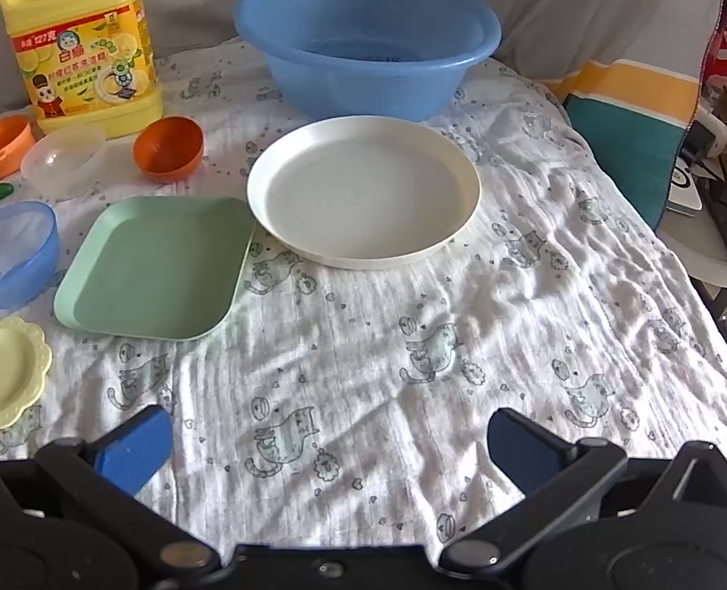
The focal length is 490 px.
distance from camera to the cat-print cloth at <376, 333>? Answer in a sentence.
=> The camera is separated from the cat-print cloth at <376, 333> by 31.5 centimeters.
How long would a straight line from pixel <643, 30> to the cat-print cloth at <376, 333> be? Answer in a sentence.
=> Going straight from pixel <643, 30> to the cat-print cloth at <376, 333> covers 49.6 centimeters.
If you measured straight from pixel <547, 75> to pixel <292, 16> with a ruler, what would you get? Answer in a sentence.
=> The estimated distance from pixel <292, 16> to pixel <547, 75> is 35.4 centimeters.
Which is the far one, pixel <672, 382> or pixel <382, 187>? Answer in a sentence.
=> Depth comparison of pixel <672, 382> and pixel <382, 187>: the farther is pixel <382, 187>.
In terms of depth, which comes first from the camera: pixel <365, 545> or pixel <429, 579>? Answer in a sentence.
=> When pixel <365, 545> and pixel <429, 579> are compared by distance to the camera, the closer is pixel <429, 579>.
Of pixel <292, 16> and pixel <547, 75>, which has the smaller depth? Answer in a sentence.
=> In the comparison between pixel <292, 16> and pixel <547, 75>, the closer to the camera is pixel <292, 16>.
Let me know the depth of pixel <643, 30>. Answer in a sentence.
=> Seen from the camera, pixel <643, 30> lies at a depth of 45.4 centimeters.
